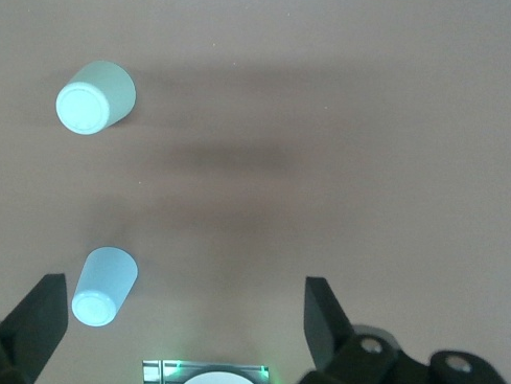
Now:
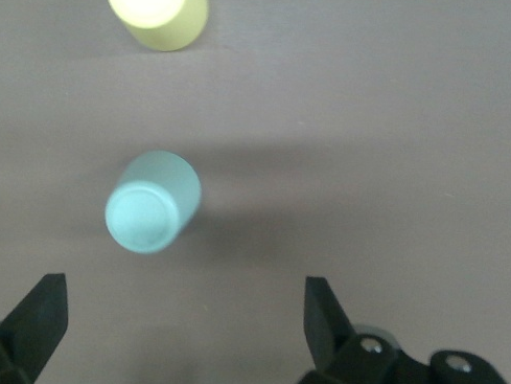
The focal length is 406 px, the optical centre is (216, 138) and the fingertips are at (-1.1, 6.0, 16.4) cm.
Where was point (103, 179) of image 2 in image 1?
[60, 81]
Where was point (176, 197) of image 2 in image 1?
[108, 96]
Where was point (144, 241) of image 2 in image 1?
[85, 126]
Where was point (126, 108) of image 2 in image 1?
[77, 25]
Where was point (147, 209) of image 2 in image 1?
[86, 103]
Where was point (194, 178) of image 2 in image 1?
[130, 83]
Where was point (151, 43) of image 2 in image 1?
out of view
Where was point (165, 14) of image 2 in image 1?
out of view
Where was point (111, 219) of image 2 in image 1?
[60, 109]
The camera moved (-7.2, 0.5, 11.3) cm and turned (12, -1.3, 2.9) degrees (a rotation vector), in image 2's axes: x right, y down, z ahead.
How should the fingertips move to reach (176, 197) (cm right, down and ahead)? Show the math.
Match in image 1: (108, 96)
Lens distortion: small
Without the rotation = (108, 96) rotated by (-12, 1.3, -2.9) degrees = (118, 187)
Parallax in x = 118 - 176 = -58 px
Pixels from centre = 118 - 216 = -98 px
Depth = (focal length * move right - pixels from centre * move ahead) / parallax = (406 * (-7.2) - (-98) * 11.3) / (-58) = (-2923.2 - (-1107.4)) / (-58) = -1815.8 / (-58) = 31.3 cm
Right of the camera = (x - centre x) * depth / focal length = (176 - 216) * 31.3 / 406 = -3.1 cm
Down from the camera = (y - centre y) * depth / focal length = (197 - 138) * 31.3 / 406 = 4.5 cm
From the fingertips = (right, down, depth) - fingertips = (-3.1, 4.5, 31.3) - (-1.1, 6.0, 16.4) = (-2.0, -1.5, 14.9) cm
Is that point where the fingertips would close? no
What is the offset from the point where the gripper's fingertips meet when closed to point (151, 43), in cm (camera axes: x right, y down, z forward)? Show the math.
Match in image 1: out of view, so can't triangulate
Depth by eye ≈ 33.9 cm
Right of the camera = (x - centre x) * depth / focal length = (151 - 216) * 33.9 / 406 = -5.4 cm
Down from the camera = (y - centre y) * depth / focal length = (43 - 138) * 33.9 / 406 = -7.9 cm
From the fingertips = (right, down, depth) - fingertips = (-5.4, -7.9, 33.9) - (-1.1, 6.0, 16.4) = (-4.3, -13.9, 17.5) cm
Is that point where the fingertips would close? no
